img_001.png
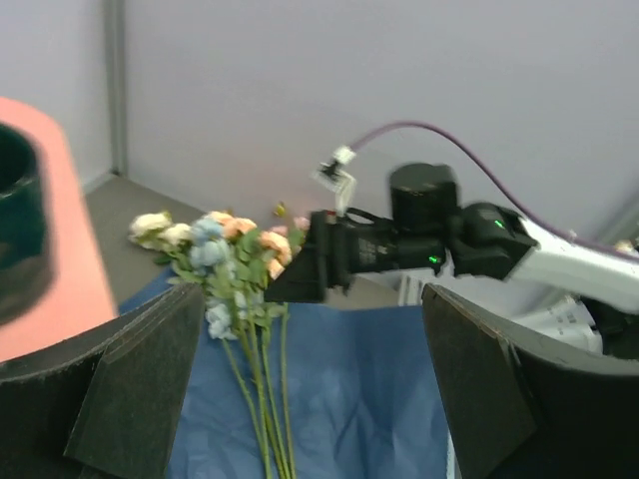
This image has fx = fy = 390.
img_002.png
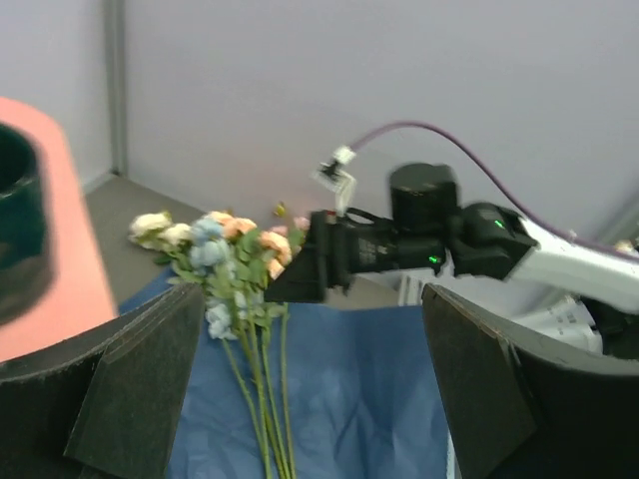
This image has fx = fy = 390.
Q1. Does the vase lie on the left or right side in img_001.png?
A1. left

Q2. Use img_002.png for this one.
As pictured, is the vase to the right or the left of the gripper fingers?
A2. left

